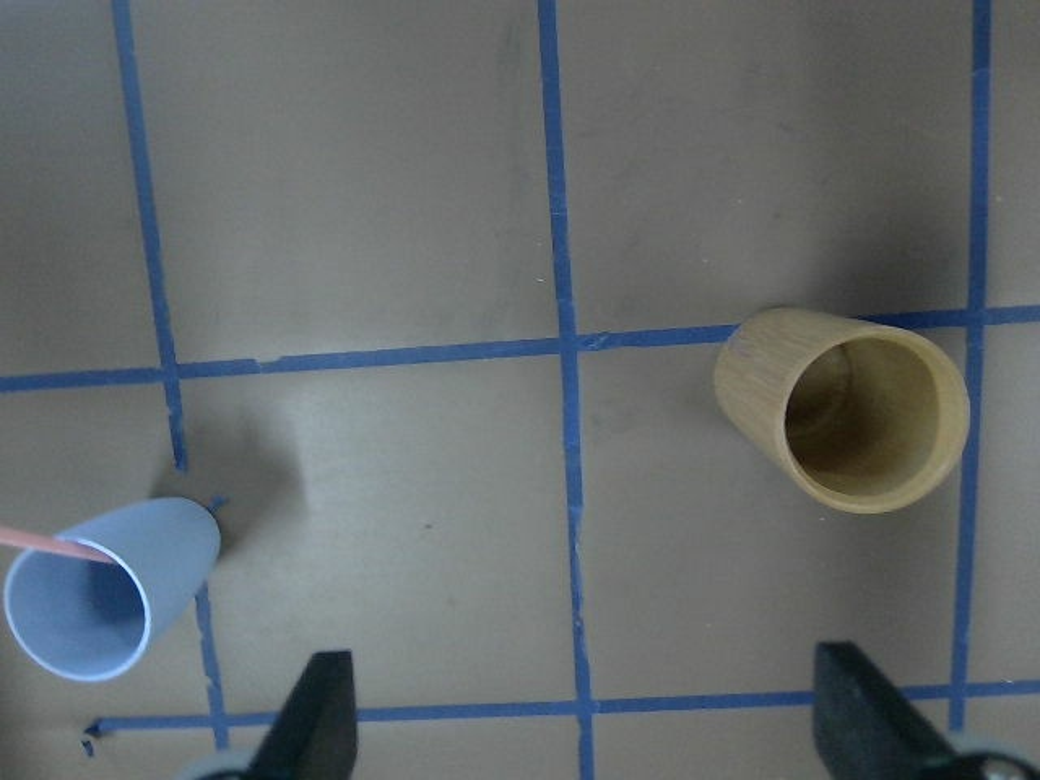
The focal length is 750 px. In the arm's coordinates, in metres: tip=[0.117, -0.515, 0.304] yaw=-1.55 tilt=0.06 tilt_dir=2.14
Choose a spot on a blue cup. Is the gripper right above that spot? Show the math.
Blue cup: at (85, 618)
Where the gripper would land: (571, 422)
Error right in the picture ≈ -0.276 m
Error up in the picture ≈ -0.098 m
Picture right, in the arm's axes = (cos(yaw), sin(yaw)) = (cos(-1.55), sin(-1.55)) = (0.021, -1.000)
Picture up, in the arm's axes = (-sin(yaw), cos(yaw)) = (1.000, 0.021)
Move = error right × picture right + error up × picture up = -0.276 × (0.021, -1.000) + (-0.098) × (1.000, 0.021) = (-0.104, 0.274) m
New position = tip + move = (0.117, -0.515) + (-0.104, 0.274) = (0.013, -0.241) m
Distance to move = √((-0.104)² + 0.274²) = 0.293 m
Lined up (within 0.02 m)? 0.293 ≥ 0.02, so no
